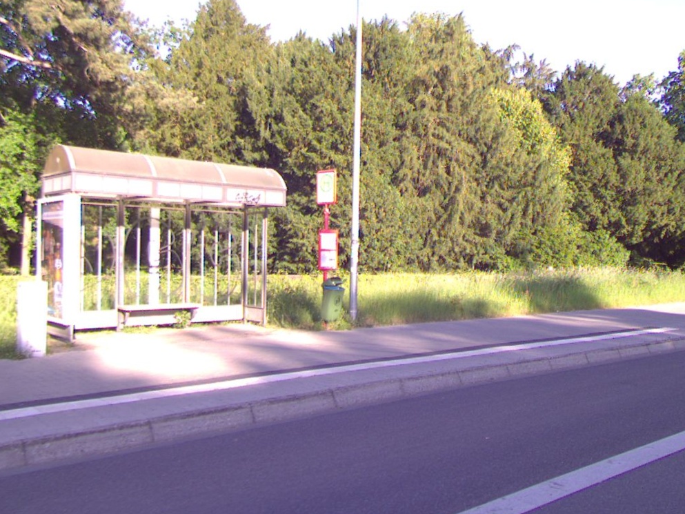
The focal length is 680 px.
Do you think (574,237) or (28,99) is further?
(574,237)

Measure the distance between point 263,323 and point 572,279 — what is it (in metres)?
11.5

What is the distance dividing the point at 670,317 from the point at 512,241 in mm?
26315

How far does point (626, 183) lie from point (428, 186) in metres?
14.7

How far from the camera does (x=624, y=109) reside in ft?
165

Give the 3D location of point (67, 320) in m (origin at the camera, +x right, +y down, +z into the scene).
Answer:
(-4.07, 0.90, 10.23)

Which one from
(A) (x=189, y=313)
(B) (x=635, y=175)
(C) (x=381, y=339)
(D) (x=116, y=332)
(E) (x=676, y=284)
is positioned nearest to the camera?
(C) (x=381, y=339)

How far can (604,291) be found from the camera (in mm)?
20144

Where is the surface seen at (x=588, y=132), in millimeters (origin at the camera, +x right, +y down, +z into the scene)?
(17491, -8535, 48292)

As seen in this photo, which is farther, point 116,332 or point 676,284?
point 676,284

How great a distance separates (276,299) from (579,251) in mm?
34808

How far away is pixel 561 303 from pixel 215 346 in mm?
11246

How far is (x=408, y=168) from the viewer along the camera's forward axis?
134ft

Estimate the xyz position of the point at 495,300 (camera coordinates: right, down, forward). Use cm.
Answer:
(381, 105, 1695)

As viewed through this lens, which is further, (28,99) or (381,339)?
(28,99)

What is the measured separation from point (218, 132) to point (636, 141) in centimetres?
2893

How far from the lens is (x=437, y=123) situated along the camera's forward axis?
4234 centimetres

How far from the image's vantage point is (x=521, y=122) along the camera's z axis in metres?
47.3

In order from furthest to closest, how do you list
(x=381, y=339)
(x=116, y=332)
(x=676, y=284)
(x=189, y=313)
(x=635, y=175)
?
(x=635, y=175)
(x=676, y=284)
(x=189, y=313)
(x=116, y=332)
(x=381, y=339)

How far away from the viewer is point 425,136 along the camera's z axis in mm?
42138

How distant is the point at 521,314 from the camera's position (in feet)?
54.2

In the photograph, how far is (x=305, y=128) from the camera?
38384 millimetres

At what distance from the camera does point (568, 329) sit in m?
13.0
